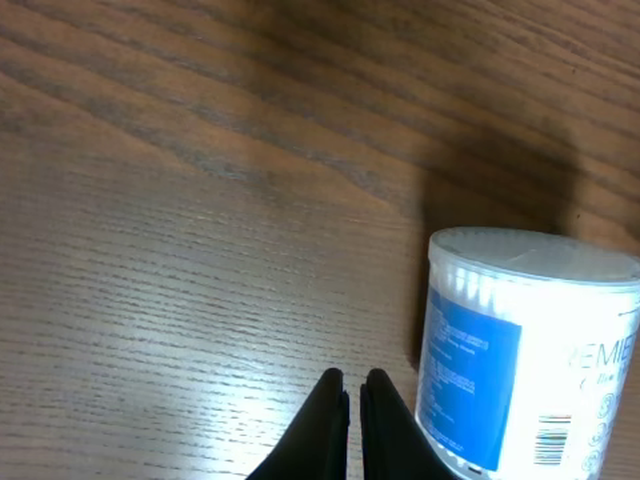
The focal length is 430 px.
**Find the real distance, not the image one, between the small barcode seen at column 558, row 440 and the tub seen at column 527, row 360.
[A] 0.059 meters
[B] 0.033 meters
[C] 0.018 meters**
B

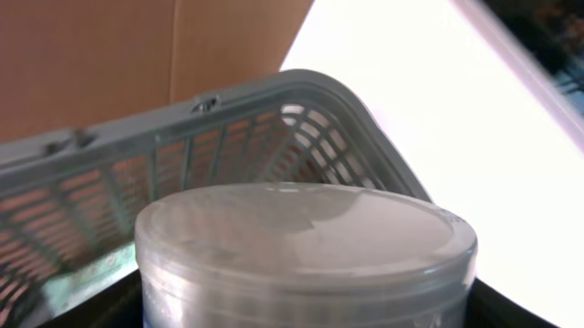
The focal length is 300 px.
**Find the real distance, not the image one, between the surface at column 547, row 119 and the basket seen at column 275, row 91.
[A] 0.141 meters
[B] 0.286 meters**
B

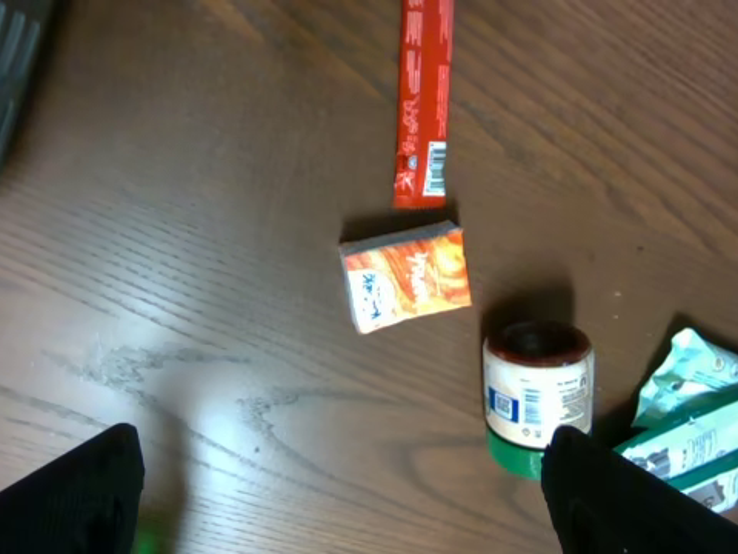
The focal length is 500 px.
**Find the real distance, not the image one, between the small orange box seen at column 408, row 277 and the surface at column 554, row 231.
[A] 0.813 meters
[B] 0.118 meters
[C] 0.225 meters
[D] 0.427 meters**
B

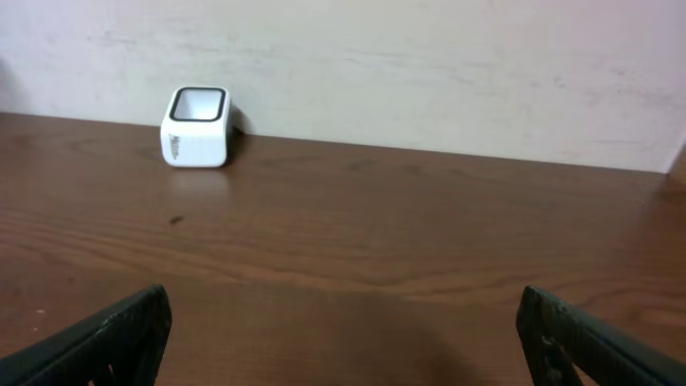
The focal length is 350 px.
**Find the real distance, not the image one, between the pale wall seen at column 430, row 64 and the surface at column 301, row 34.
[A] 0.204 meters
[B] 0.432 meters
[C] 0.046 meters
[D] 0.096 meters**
A

